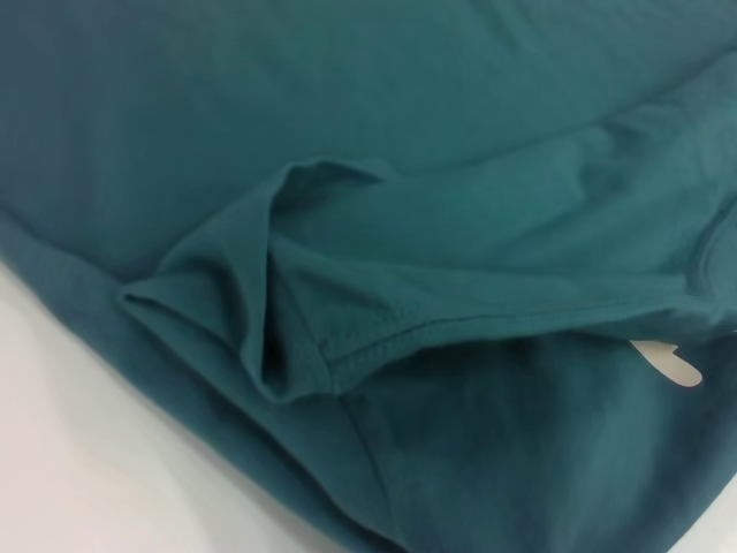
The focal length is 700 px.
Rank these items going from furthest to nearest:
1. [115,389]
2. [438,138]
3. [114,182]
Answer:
[438,138] > [114,182] > [115,389]

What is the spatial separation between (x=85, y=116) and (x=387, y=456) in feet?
0.541

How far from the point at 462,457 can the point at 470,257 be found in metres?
0.078

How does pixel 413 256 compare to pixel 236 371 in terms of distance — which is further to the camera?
pixel 413 256

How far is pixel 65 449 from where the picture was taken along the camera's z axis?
0.640ft

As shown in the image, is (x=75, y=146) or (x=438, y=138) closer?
(x=75, y=146)

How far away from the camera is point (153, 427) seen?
20.5 cm

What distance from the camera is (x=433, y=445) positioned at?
8.94 inches

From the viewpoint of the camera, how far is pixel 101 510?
7.43 inches

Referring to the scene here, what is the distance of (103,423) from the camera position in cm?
20.2

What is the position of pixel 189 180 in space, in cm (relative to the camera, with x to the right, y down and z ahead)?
(-6.3, -3.7, 25.9)

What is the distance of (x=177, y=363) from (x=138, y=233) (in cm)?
5.3

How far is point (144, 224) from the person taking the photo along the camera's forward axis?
0.245 metres

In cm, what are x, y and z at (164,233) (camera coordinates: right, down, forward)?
(-6.9, -1.6, 24.5)

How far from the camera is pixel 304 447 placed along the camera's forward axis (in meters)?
0.215

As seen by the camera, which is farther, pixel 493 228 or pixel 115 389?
pixel 493 228

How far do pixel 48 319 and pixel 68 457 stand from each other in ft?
0.147

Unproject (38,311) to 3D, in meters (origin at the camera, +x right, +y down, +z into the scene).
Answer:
(-0.098, 0.009, 0.216)

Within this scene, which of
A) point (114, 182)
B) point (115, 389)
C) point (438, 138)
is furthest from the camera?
point (438, 138)

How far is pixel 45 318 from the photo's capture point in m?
0.215

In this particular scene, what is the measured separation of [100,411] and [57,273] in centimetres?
5.0

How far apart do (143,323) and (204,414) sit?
36 millimetres

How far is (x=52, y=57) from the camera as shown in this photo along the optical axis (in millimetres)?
271
